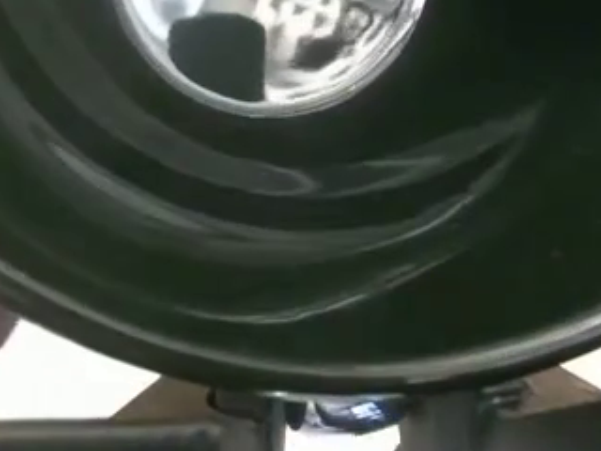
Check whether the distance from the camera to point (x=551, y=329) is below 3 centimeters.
no
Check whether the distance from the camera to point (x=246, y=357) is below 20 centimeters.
yes
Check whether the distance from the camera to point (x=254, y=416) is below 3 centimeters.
no
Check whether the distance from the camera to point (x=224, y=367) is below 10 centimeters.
yes
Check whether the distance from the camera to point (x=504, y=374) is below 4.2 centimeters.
no
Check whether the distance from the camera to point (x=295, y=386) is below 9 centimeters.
yes
